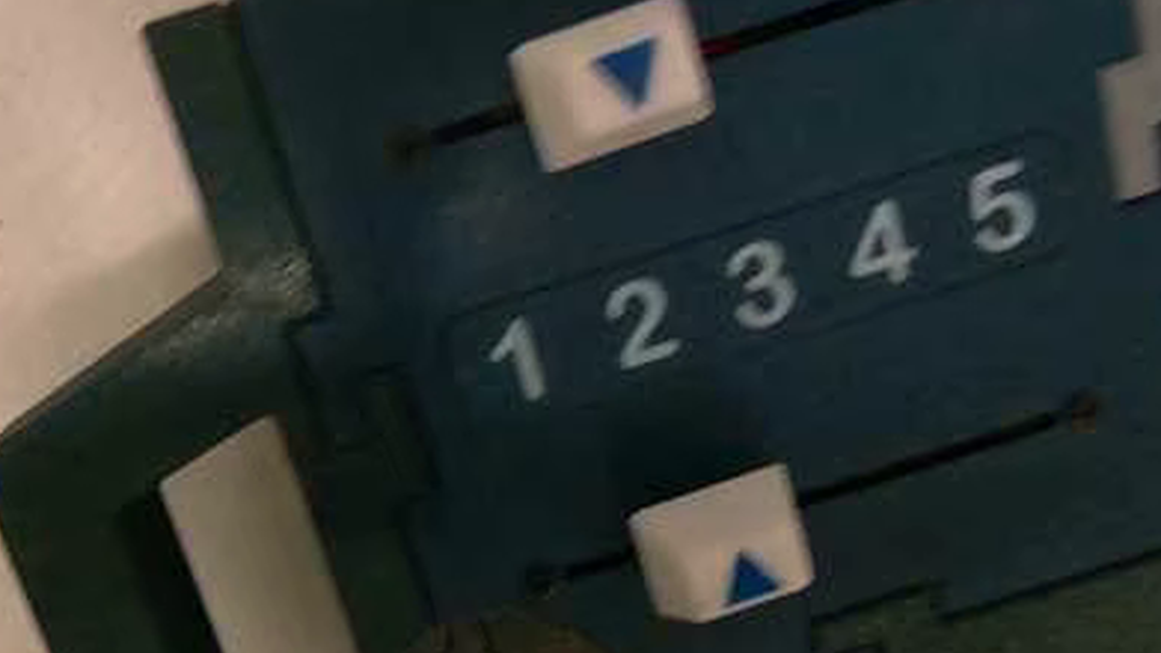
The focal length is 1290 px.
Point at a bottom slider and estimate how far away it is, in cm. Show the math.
Position in the image: (720, 544)
Opposite edges: (642, 577), (802, 522)
Apparent size = √((802 - 642)² + (577 - 522)²) = 169 px
True size ≈ 1.9 cm
Distance from the camera = focal length × true size / apparent size = 1290 × 1.9 / 169 = 14.5 cm
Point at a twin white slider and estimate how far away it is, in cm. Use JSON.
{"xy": [610, 78], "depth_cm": 13.0}
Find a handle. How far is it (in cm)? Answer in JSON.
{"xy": [102, 523], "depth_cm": 15.5}
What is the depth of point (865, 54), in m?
0.145
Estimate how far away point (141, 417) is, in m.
0.152
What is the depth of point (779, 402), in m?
0.155
